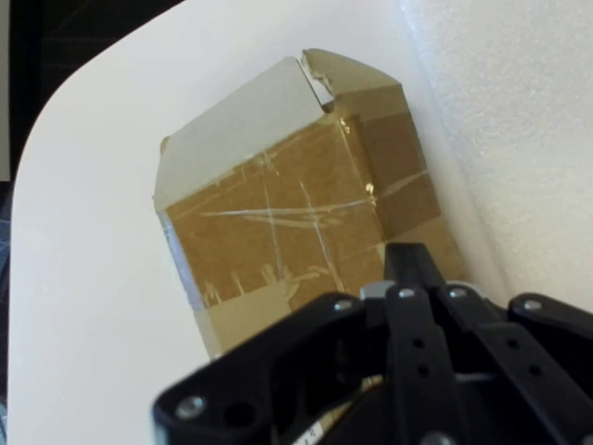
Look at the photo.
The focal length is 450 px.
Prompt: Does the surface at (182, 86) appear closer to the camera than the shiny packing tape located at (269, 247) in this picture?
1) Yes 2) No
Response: 2

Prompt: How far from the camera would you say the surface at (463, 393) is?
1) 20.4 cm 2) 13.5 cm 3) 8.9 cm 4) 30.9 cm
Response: 3

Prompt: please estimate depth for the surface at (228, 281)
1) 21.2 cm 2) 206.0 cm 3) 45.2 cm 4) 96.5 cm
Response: 1

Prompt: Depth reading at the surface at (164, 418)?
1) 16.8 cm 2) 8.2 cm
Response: 2

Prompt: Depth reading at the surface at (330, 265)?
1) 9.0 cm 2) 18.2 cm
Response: 2

